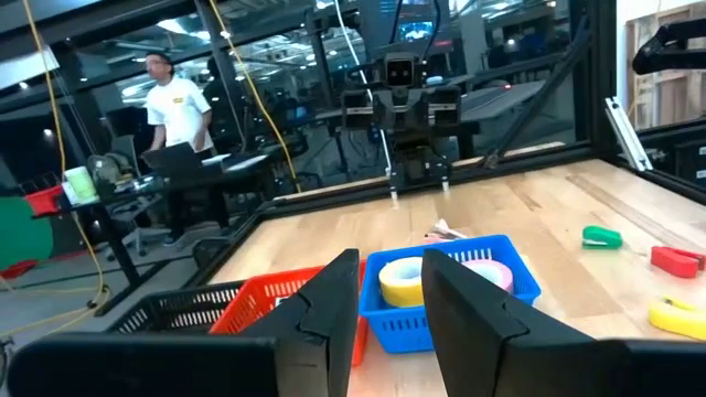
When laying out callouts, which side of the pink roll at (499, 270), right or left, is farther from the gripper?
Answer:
right
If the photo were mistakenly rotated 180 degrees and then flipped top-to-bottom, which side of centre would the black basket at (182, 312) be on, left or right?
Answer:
right
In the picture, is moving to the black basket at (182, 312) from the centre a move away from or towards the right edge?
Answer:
away from
